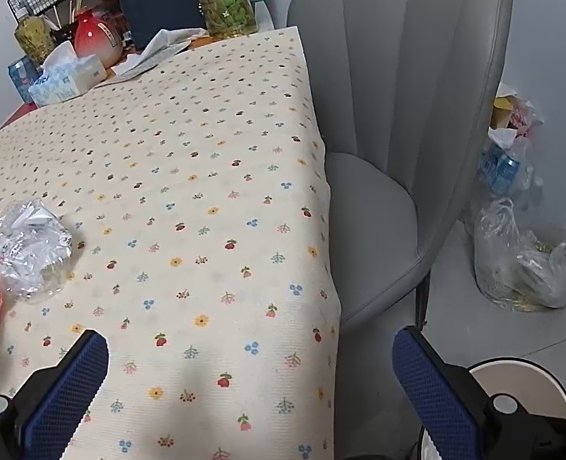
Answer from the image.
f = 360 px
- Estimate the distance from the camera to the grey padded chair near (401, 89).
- roughly 578 mm
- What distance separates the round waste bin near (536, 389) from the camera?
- roughly 403 mm
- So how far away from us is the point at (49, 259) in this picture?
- roughly 229 mm
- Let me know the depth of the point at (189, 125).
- roughly 353 mm
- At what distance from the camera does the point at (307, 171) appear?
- roughly 277 mm
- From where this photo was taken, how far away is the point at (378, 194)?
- roughly 660 mm
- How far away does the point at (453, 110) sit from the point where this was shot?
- roughly 427 mm
